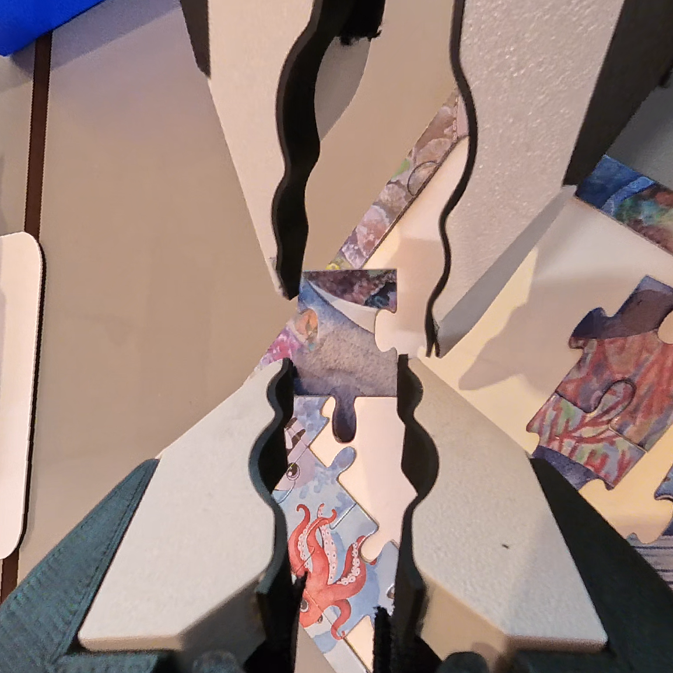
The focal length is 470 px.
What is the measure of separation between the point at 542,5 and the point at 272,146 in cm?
6.2

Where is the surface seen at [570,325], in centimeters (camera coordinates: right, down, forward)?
(8.3, -0.3, 16.7)

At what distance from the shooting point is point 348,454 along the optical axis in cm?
19.8

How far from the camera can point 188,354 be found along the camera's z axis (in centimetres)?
25.5

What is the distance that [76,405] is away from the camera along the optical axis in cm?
29.5

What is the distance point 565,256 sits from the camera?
172 millimetres

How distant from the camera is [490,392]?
0.175 metres

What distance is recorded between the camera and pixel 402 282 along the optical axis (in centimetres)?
20.1

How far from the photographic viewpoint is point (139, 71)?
0.312m

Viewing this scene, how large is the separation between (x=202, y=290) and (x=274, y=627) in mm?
210

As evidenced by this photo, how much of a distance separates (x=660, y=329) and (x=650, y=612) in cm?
11.9

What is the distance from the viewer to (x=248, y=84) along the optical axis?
117 mm

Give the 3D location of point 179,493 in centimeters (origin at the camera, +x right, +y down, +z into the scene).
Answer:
(-2.8, 2.9, 8.2)

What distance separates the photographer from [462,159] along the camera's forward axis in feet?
0.654

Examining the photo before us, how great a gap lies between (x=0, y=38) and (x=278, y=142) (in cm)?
37.1

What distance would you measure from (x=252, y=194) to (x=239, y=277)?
0.116 m

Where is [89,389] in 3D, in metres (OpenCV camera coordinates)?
(-0.152, 0.035, 0.291)
